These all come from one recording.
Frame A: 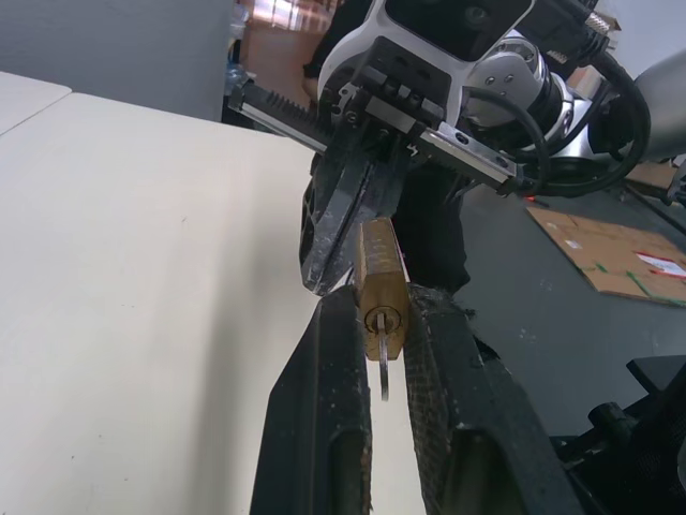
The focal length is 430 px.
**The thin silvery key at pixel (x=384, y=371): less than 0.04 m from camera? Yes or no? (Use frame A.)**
no

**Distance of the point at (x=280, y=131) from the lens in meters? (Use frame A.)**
0.161 m

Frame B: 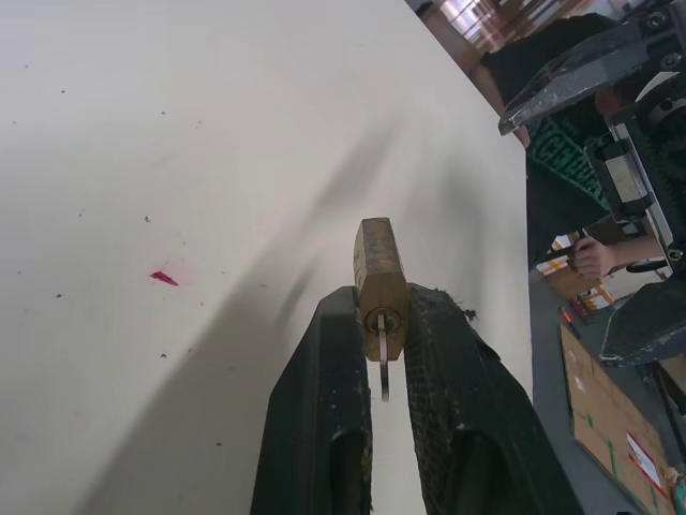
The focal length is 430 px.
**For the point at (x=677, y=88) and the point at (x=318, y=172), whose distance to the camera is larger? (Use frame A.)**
the point at (x=677, y=88)

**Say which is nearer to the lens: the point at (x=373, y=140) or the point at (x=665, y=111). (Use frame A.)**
the point at (x=373, y=140)

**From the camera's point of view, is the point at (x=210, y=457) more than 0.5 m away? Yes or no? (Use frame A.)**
no

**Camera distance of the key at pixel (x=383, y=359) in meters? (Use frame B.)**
0.091 m

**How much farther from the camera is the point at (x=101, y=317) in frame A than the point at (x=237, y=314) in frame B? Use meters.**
0.126 m

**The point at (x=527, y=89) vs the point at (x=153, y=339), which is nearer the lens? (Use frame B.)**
the point at (x=153, y=339)

